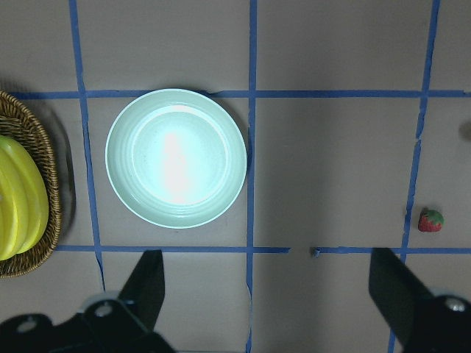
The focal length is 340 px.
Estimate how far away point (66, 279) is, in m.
0.549
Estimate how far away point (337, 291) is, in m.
0.549
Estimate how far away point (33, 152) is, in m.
0.482
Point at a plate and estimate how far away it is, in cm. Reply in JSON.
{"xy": [175, 154], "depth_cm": 49.1}
